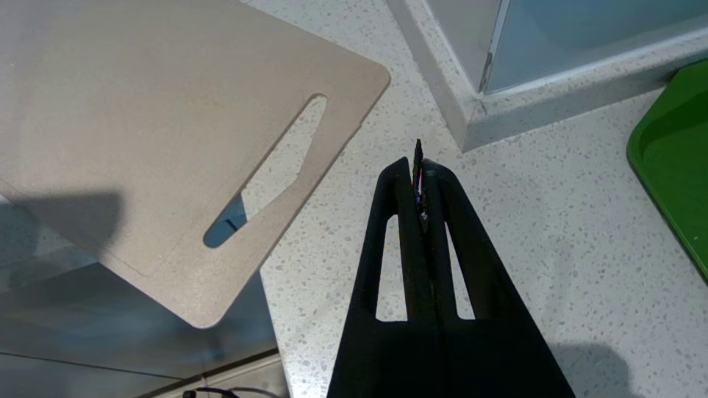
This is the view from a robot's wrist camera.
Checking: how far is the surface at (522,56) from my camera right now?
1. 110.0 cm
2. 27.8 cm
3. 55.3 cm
2. 27.8 cm
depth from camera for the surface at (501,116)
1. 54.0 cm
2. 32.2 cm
2. 32.2 cm
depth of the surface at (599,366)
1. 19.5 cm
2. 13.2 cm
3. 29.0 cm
3. 29.0 cm
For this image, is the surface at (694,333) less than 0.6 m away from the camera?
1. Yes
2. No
1. Yes
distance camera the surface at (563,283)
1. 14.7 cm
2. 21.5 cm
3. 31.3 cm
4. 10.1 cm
3. 31.3 cm
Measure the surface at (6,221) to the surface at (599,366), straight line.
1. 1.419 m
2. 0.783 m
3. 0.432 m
3. 0.432 m
